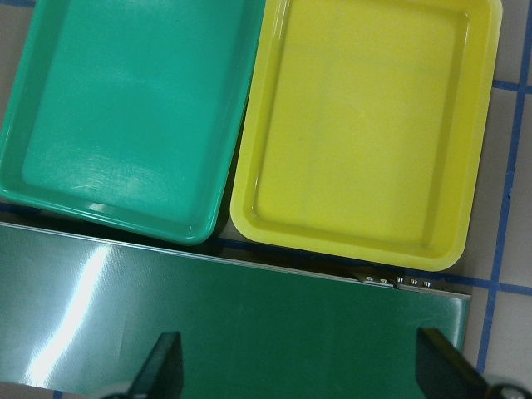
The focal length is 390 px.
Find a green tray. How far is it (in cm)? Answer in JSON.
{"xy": [109, 159], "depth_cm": 44.6}
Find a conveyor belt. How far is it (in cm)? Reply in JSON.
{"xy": [71, 291], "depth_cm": 37.8}
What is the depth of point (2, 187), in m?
0.417
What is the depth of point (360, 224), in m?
0.452
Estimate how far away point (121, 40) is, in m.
0.448
